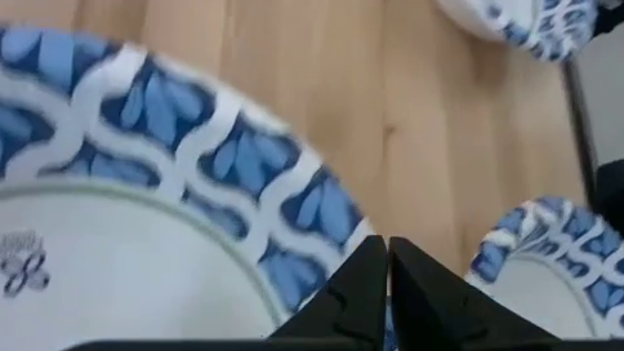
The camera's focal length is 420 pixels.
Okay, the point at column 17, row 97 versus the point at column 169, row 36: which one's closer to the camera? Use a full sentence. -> When the point at column 17, row 97 and the point at column 169, row 36 are compared by distance to the camera, the closer is the point at column 17, row 97.
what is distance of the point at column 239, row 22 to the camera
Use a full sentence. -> The depth of the point at column 239, row 22 is 198 mm.
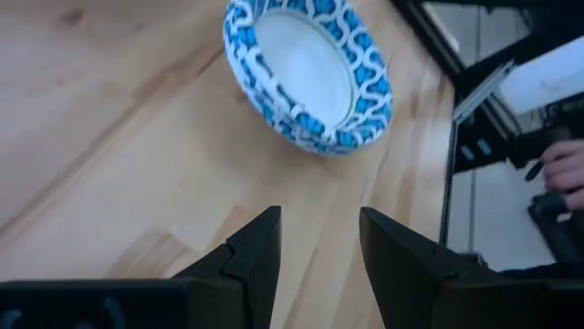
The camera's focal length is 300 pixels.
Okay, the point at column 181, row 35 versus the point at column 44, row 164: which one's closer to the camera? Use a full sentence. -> When the point at column 181, row 35 and the point at column 44, row 164 are compared by distance to the camera, the closer is the point at column 44, row 164.
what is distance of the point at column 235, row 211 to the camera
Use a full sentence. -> The depth of the point at column 235, row 211 is 237 mm.
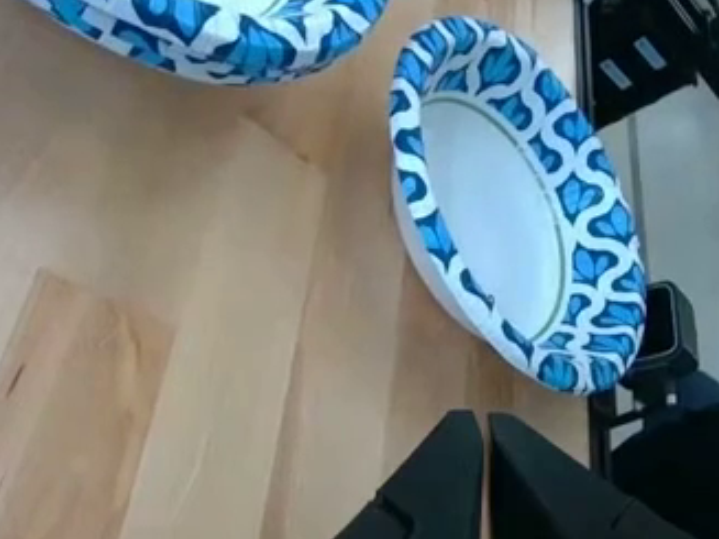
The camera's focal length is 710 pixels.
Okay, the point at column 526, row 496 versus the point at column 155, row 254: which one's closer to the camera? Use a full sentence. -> When the point at column 526, row 496 and the point at column 155, row 254 are compared by distance to the camera, the closer is the point at column 526, row 496.
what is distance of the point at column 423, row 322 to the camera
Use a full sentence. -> The depth of the point at column 423, row 322 is 309 mm.
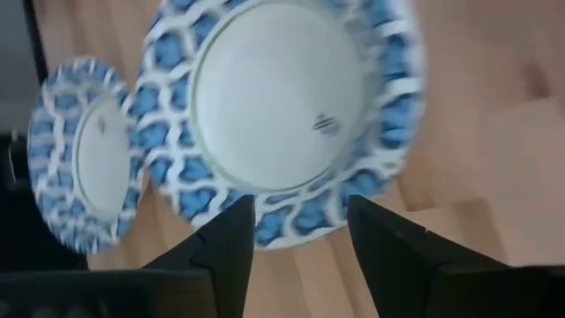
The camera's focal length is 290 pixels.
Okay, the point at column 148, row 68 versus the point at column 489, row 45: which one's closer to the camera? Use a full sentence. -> When the point at column 148, row 68 and the point at column 489, row 45 are compared by distance to the camera, the closer is the point at column 489, row 45.
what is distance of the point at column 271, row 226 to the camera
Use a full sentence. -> The depth of the point at column 271, row 226 is 158 mm.
